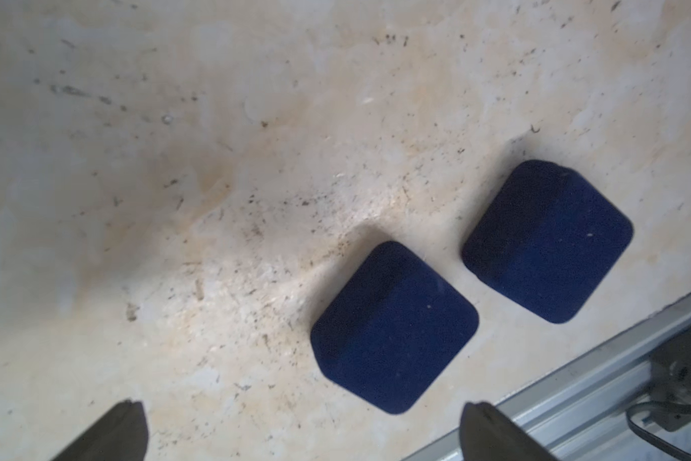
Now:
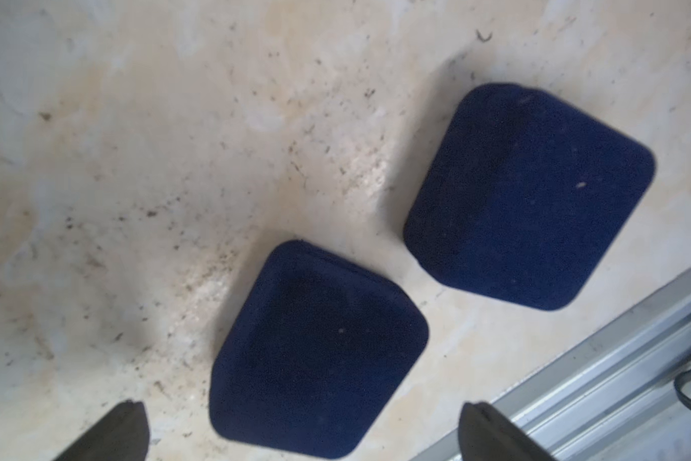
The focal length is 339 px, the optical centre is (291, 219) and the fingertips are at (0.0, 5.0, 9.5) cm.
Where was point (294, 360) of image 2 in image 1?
[393, 322]
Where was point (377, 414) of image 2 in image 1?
[427, 386]
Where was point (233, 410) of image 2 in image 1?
[342, 355]
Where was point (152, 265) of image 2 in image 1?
[292, 241]
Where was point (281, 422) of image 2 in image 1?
[370, 371]
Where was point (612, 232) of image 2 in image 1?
[603, 272]
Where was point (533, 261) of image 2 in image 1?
[554, 281]
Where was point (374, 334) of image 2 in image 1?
[445, 315]
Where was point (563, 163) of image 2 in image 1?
[581, 218]
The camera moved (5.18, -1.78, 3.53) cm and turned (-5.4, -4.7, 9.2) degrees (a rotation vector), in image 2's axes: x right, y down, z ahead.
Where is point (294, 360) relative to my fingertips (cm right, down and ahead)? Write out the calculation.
Same point in image 1: (393, 322)
Lens distortion: small
With the camera's turn undone = (393, 322) rotated by (5.4, 4.7, -9.2) degrees = (434, 271)
Parallax in x = 434 - 294 = 140 px
Pixels from centre = 434 - 291 = 143 px
Depth = (focal length * move right - pixels from centre * move ahead) / parallax = (339 * 5.18 - 143 * 3.53) / 140 = (1756.02 - 504.79) / 140 = 1251.23 / 140 = 8.9 cm
Right of the camera ~ 0.1 cm
Down from the camera ~ 3.5 cm
From the fingertips = (right, down, depth) - fingertips = (0.1, 3.5, 8.9) - (0.0, 5.0, 9.5) = (0.1, -1.5, -0.6) cm
Between the fingers? maybe
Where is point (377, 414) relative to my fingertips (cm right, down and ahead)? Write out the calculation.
Same point in image 1: (427, 386)
Lens distortion: small
With the camera's turn undone = (427, 386) rotated by (5.4, 4.7, -9.2) degrees = (477, 328)
Parallax in x = 477 - 377 = 100 px
Pixels from centre = 477 - 291 = 186 px
Depth = (focal length * move right - pixels from centre * move ahead) / parallax = (339 * 5.18 - 186 * 3.53) / 100 = (1756.02 - 656.58) / 100 = 1099.44 / 100 = 11.0 cm
Right of the camera ~ 2.8 cm
Down from the camera ~ 5.9 cm
From the fingertips = (right, down, depth) - fingertips = (2.8, 5.9, 11.0) - (0.0, 5.0, 9.5) = (2.8, 0.9, 1.5) cm
Between the fingers? maybe
